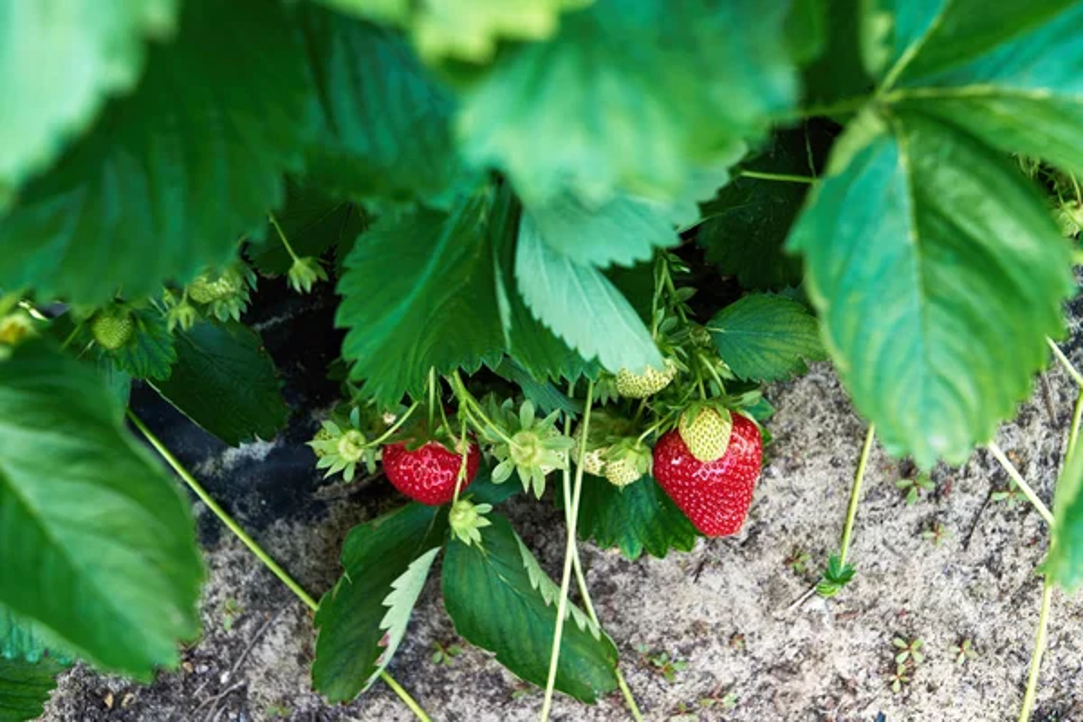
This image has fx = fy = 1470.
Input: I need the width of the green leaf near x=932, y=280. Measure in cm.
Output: Something like 5.9cm.
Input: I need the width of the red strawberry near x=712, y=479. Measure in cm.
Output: Something like 3.3cm.
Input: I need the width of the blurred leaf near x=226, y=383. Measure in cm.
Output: Something like 4.9cm.
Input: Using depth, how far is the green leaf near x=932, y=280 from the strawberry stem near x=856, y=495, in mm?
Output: Looks like 217mm.
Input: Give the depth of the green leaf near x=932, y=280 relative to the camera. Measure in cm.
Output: 34.1cm or so.
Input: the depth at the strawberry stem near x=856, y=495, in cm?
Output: The strawberry stem near x=856, y=495 sits about 54.5cm away.
